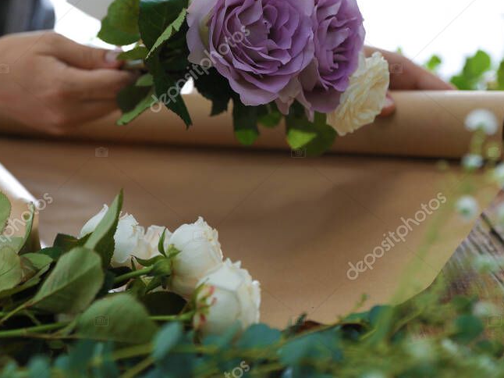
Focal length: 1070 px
Of the small white flower cluster @ [192, 269] and the bouquet of roses @ [252, 45], the camera is closer to the small white flower cluster.
Looking through the camera, the brown kraft paper is about 100.6 cm away.
The distance separating the brown kraft paper @ [222, 182] and the small white flower cluster @ [192, 269] is roughly 33.7 cm.
